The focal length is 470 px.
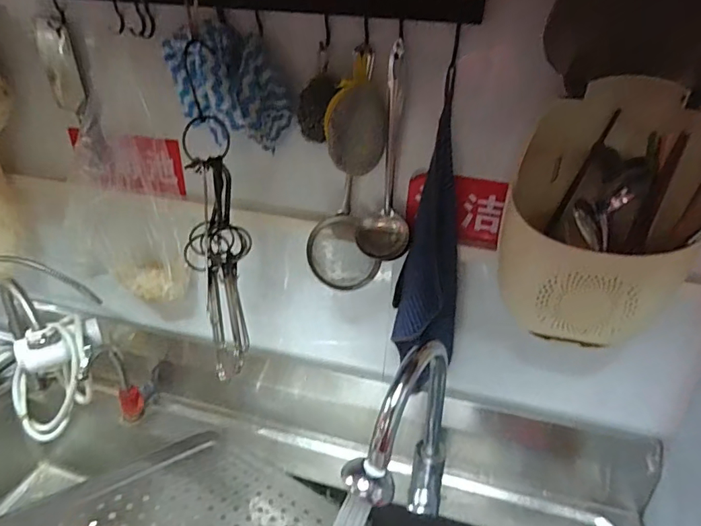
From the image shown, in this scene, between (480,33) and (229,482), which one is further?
(229,482)

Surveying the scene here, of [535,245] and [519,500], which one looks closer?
[535,245]

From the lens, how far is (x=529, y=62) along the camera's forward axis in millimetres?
478

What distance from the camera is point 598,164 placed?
1.548 ft

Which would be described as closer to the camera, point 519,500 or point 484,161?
point 484,161

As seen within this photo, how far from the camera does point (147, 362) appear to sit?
829mm

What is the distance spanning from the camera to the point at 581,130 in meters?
0.50

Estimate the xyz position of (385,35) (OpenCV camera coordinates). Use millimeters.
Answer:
(39, -255, 521)

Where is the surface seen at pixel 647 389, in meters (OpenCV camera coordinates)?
(0.397, 0.168, 0.622)

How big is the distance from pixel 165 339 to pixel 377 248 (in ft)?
1.58

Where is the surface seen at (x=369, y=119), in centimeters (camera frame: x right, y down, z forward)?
(2.2, -16.6, 53.8)

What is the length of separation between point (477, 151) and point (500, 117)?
1.78 inches

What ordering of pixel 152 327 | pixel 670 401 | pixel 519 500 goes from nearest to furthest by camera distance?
1. pixel 670 401
2. pixel 519 500
3. pixel 152 327

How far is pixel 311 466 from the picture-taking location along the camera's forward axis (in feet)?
2.41

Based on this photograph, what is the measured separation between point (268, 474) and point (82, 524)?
0.24m

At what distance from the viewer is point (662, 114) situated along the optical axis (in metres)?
0.45

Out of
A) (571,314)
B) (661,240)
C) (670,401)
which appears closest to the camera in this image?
(661,240)

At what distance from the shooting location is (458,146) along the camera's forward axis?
55.3 cm

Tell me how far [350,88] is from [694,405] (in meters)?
0.56

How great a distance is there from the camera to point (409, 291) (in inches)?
24.09

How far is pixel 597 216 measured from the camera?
0.44 meters

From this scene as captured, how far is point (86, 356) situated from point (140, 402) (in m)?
0.15

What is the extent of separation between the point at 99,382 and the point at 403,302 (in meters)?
0.56
